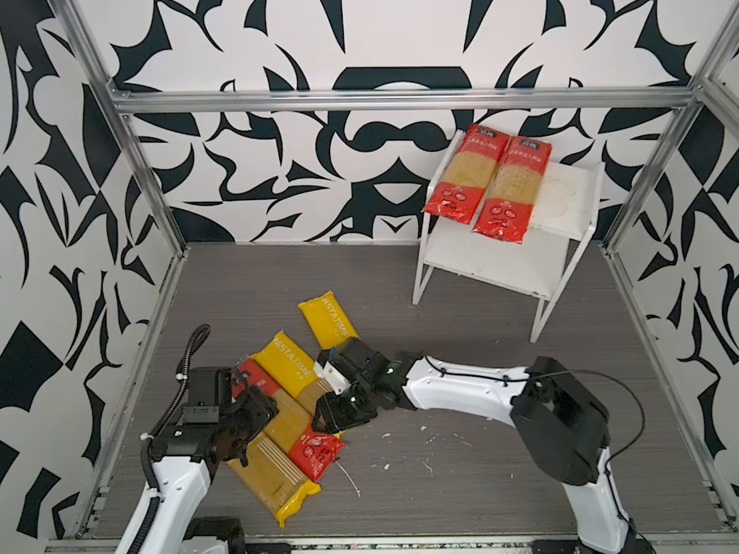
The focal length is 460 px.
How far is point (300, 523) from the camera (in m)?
0.801
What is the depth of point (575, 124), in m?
1.031
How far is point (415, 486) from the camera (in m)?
0.850
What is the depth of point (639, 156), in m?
1.087
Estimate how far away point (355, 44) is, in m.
0.893
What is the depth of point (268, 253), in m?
1.254
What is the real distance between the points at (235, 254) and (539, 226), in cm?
83.2
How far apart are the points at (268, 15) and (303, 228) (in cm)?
51.9
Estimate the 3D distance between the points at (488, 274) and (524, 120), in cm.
36.4
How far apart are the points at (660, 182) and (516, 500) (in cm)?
80.9
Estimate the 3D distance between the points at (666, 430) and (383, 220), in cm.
80.4
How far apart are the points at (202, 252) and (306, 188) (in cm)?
35.2
